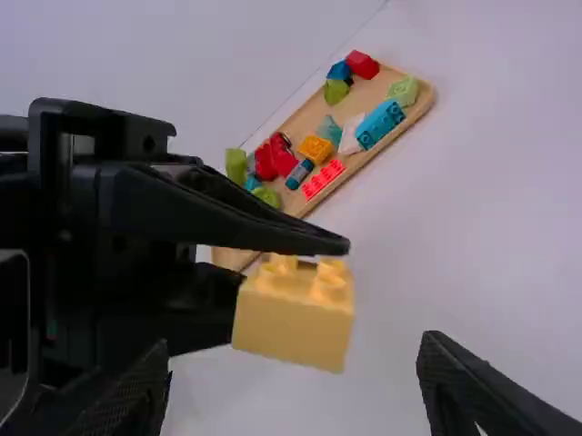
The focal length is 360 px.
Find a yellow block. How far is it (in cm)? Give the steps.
Location: (316, 149)
Edge pixels: (309, 158), (322, 139)
Size in pixels = sqrt((322 - 309)^2 + (158 - 139)^2) = 23 px
True size: about 3.2 cm
Distance = focal length * true size / size in pixels = 360 * 3.2 / 23 = 50.1 cm
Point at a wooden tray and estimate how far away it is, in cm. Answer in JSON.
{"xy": [366, 94], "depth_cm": 53.4}
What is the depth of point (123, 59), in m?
0.657
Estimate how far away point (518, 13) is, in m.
0.412
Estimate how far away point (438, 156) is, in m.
0.365
